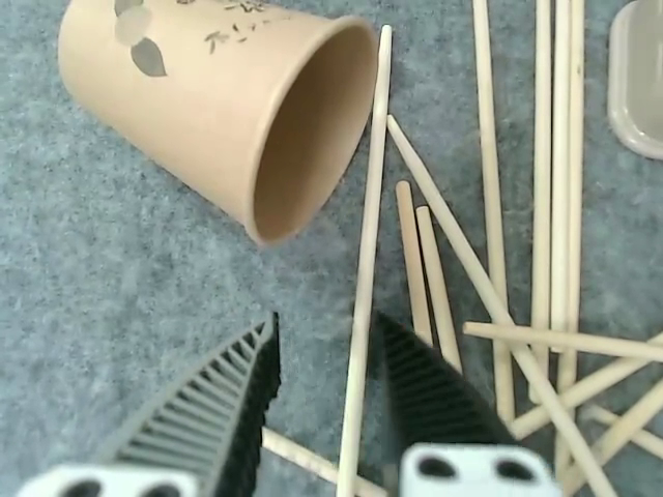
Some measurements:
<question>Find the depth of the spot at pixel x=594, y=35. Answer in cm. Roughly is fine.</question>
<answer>Somewhere near 17 centimetres.</answer>
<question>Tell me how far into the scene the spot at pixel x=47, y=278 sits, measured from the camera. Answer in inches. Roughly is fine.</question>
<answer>Depth: 7 inches.</answer>
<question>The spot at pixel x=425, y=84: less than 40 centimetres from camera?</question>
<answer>Yes</answer>
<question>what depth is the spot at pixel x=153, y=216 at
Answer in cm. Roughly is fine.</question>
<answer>Around 17 centimetres.</answer>
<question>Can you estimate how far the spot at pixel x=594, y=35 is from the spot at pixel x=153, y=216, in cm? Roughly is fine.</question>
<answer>I get 18 centimetres.</answer>
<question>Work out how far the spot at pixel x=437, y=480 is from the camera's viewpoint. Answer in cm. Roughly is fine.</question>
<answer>7 centimetres from the camera.</answer>
